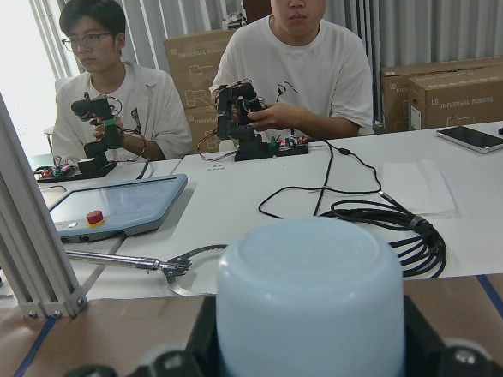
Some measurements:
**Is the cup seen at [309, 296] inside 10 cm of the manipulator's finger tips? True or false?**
True.

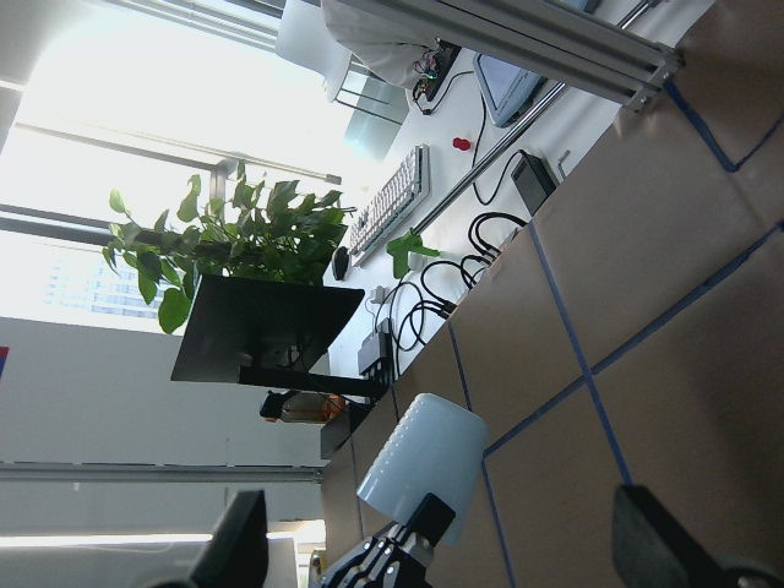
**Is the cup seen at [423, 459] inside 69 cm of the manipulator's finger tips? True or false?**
True.

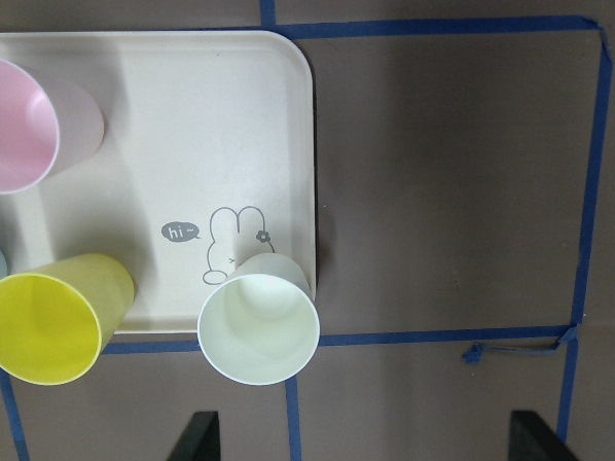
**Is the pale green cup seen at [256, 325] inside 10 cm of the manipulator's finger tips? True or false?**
False.

